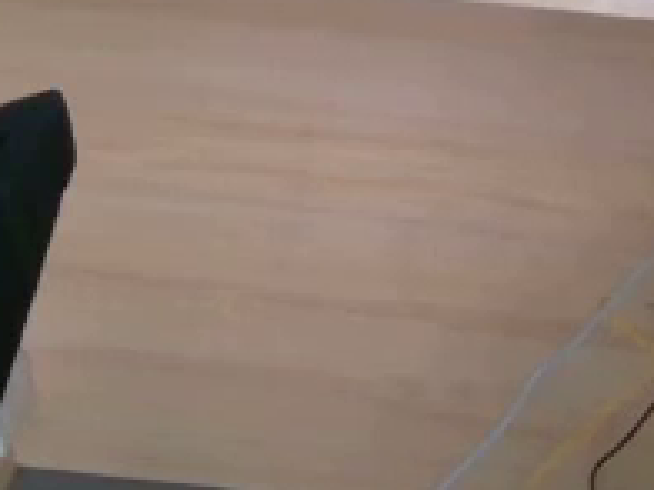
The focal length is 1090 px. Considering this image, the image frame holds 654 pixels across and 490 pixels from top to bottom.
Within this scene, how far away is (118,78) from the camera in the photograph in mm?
883

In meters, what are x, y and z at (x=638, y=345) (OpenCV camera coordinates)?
(0.278, 0.090, 0.968)

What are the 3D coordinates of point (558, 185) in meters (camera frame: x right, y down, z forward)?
(0.188, -0.048, 0.876)

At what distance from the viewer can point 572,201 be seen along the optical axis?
0.884 meters

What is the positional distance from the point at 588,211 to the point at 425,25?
21.2cm

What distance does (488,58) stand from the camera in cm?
81.2

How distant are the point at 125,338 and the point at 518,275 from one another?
0.386 metres

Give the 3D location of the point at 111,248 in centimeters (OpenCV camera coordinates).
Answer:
(-19.1, 0.3, 100.4)

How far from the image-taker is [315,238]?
95.8cm

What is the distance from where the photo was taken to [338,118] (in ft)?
2.861

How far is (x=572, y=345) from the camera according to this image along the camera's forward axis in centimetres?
98.1

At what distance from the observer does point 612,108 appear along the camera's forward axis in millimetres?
821

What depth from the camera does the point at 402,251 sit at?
950 mm

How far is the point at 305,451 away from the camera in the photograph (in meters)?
1.145
